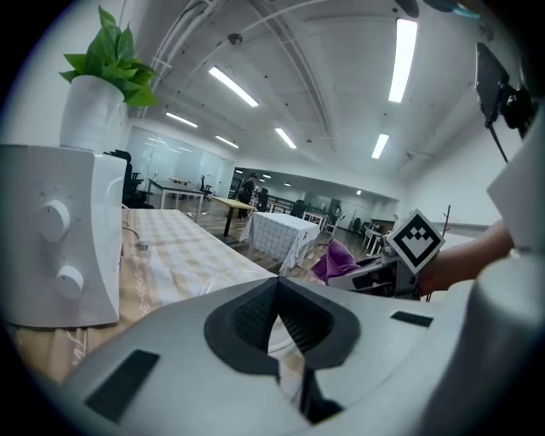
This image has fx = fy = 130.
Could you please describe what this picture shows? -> It is a fisheye view past a gripper's jaws into a large, bright room with cloth-covered tables, a white appliance with knobs, and a potted plant.
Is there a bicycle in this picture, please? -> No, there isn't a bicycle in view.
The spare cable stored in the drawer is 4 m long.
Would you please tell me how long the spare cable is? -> 4 m
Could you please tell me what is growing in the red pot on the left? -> The pot is actually white, and it holds a plant with green leaves.
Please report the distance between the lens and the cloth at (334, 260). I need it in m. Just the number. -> 0.21
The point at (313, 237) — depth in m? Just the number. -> 1.95
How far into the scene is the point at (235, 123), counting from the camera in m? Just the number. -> 4.59
